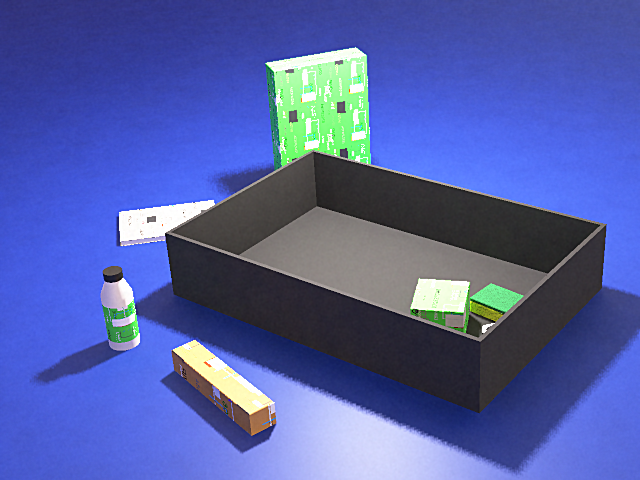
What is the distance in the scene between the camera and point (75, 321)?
1.745 metres

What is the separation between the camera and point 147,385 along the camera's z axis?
5.160ft

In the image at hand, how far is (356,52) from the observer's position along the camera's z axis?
6.534 feet

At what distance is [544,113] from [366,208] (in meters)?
0.662

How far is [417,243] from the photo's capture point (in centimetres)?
190.7

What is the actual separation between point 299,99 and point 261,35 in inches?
46.65

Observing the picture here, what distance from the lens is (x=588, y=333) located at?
5.334 ft

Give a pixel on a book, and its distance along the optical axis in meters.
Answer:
(156,221), 2.030 meters

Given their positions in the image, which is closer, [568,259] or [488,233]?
[568,259]

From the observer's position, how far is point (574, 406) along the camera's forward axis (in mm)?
1469

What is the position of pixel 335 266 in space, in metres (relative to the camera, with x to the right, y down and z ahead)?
(0.027, 0.047, 1.851)

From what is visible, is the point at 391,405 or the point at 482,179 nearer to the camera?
the point at 391,405

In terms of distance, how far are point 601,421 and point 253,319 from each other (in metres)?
0.569

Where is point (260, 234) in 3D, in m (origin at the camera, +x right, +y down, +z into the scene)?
(-0.110, -0.010, 1.944)

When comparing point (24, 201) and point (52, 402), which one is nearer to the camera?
point (52, 402)

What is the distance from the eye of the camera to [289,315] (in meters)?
1.635

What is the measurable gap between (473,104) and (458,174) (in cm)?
39.8

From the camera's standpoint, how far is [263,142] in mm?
2375
